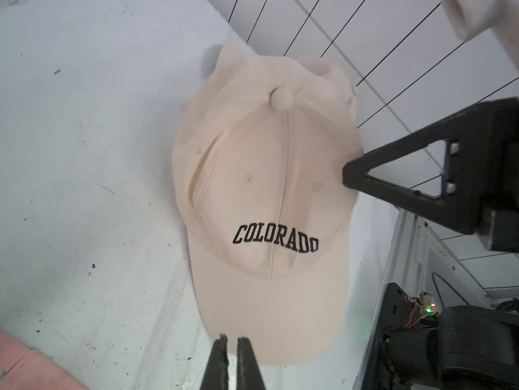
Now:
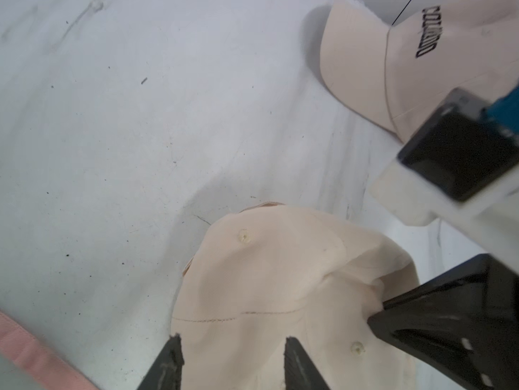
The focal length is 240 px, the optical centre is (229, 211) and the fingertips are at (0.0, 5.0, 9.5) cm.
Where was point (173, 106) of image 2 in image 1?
[84, 96]
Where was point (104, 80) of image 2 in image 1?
[15, 63]
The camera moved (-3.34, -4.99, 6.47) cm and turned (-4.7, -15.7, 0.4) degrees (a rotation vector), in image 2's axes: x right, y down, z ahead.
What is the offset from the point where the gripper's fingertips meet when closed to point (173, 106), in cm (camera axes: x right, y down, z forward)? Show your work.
Same point in image 1: (84, 96)
Lens distortion: small, but non-square pixels can throw off triangulation
Depth by eye: about 23.0 cm
Right of the camera: about -5.4 cm
Down from the camera: about -9.5 cm
From the fingertips = (right, down, depth) - fingertips = (-5.4, -9.5, 23.0) - (0.0, 5.0, 9.5) = (-5.4, -14.5, 13.5) cm
Between the fingers? no
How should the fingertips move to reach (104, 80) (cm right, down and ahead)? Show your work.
Same point in image 1: (15, 63)
Lens distortion: small, but non-square pixels can throw off triangulation
Depth by eye: about 22.3 cm
Right of the camera: about -11.7 cm
Down from the camera: about -11.5 cm
From the fingertips = (right, down, depth) - fingertips = (-11.7, -11.5, 22.3) - (0.0, 5.0, 9.5) = (-11.7, -16.5, 12.8) cm
Between the fingers? no
